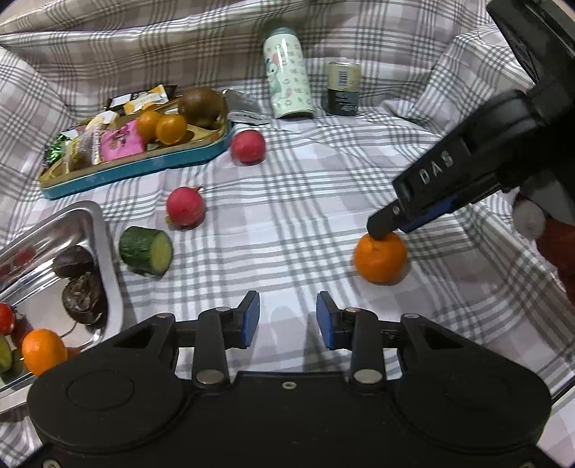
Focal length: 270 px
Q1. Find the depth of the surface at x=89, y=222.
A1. 20.5cm

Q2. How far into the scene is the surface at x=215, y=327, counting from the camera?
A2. 8.7cm

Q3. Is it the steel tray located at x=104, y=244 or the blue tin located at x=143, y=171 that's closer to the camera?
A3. the steel tray

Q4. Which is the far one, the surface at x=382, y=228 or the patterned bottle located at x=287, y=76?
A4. the patterned bottle located at x=287, y=76

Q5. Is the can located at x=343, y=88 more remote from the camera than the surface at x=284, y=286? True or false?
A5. true

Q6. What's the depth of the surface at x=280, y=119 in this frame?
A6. 38.2cm

